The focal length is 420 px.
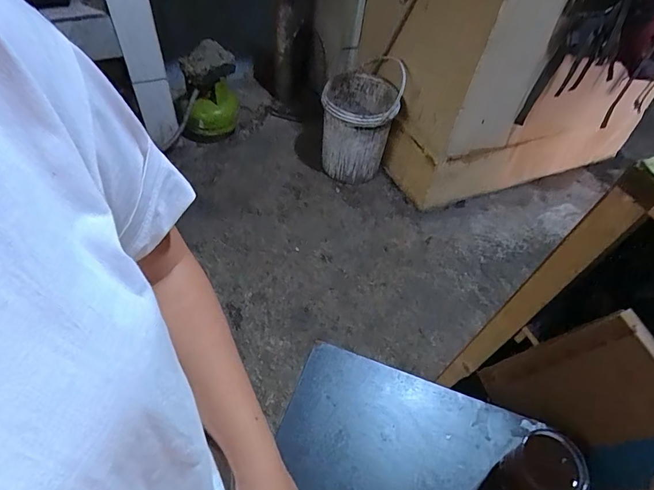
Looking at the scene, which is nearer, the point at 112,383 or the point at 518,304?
the point at 112,383

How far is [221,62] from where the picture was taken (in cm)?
160.3

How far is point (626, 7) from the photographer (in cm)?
132.8

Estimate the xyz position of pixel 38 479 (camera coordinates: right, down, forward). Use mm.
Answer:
(-117, 96, 173)

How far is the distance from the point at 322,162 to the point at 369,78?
38.3 cm

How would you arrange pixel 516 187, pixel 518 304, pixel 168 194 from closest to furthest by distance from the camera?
1. pixel 168 194
2. pixel 518 304
3. pixel 516 187

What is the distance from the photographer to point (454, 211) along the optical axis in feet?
5.981

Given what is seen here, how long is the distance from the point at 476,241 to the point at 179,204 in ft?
5.210

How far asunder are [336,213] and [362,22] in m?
0.760

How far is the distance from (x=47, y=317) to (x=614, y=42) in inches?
70.26

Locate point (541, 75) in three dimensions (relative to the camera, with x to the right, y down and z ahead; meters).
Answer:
(0.854, -0.676, 1.694)

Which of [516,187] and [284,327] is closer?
[284,327]

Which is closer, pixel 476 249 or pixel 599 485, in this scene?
pixel 599 485

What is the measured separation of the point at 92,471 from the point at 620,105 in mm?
2206

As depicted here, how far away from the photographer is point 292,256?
1558 millimetres

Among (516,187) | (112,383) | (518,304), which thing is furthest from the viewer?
(516,187)

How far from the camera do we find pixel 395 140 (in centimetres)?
173.6

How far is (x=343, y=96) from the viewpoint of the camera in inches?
69.18

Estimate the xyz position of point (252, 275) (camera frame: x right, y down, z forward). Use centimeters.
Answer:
(-26.7, 11.1, 152.0)

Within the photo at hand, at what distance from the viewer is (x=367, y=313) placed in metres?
1.493

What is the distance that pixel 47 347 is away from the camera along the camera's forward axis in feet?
0.590

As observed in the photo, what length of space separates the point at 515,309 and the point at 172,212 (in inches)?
25.21

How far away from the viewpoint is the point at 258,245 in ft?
5.187
